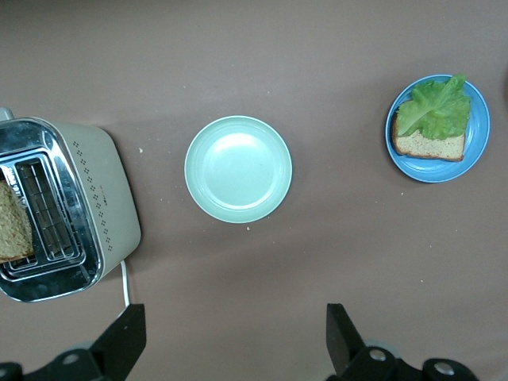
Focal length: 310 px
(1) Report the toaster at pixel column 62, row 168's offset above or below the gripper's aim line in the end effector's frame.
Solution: up: 0.074 metres
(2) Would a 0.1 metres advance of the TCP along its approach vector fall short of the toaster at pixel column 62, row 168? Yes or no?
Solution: yes
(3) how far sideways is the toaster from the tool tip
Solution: left: 0.248 metres
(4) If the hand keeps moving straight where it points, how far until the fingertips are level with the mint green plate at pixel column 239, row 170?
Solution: 0.428 metres
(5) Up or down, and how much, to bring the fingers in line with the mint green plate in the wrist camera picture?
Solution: up: 0.070 metres
